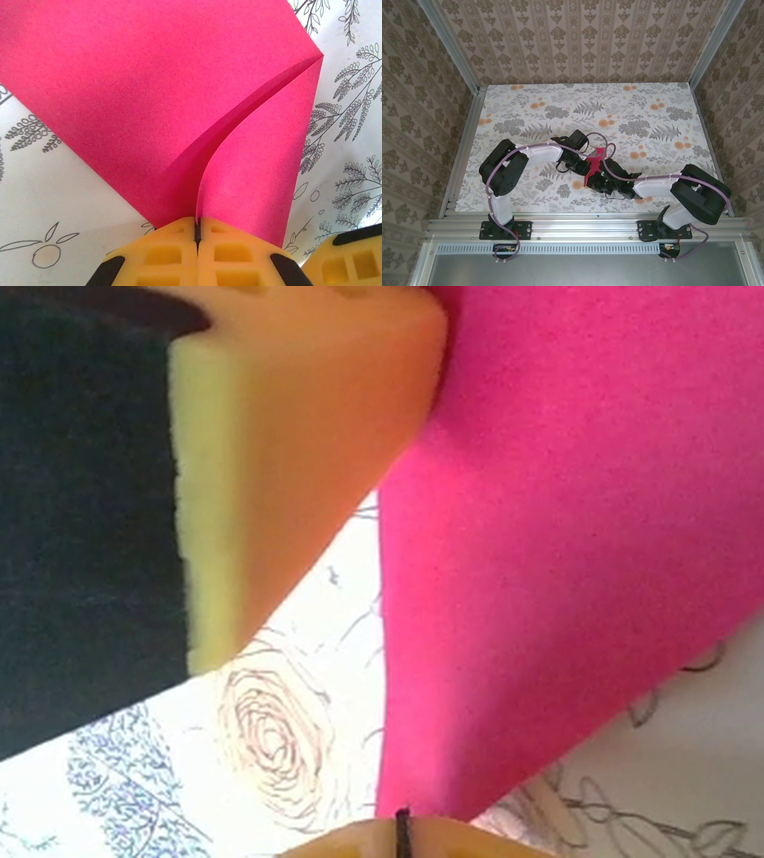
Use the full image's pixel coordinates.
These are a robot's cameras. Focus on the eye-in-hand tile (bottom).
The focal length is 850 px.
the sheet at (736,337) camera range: 6.7 cm
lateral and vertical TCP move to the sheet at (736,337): Right 2.6 cm; up 5.7 cm
